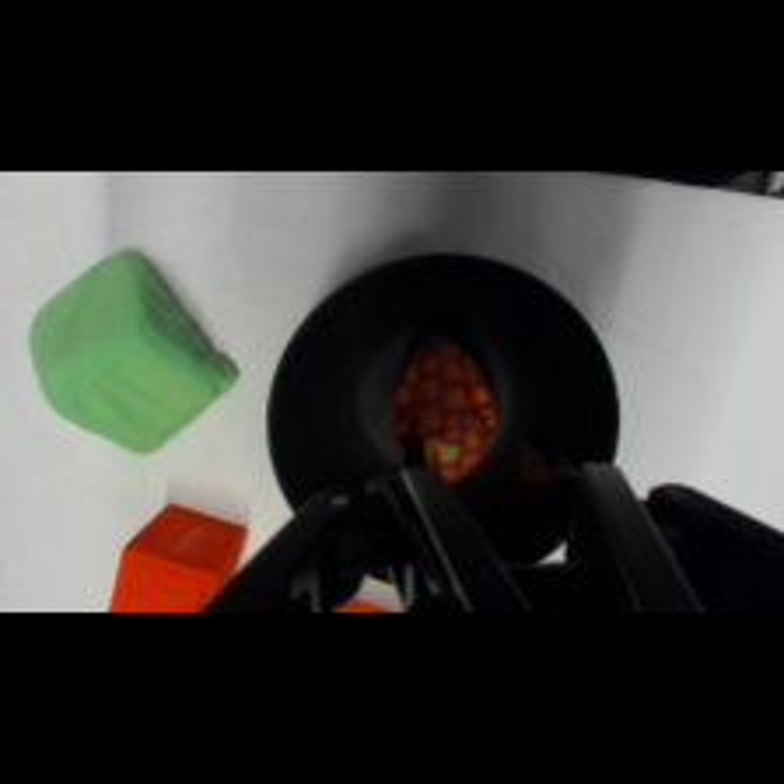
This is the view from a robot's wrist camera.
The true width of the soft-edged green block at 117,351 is 8.4 cm.
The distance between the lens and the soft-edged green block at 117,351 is 22.0 cm.
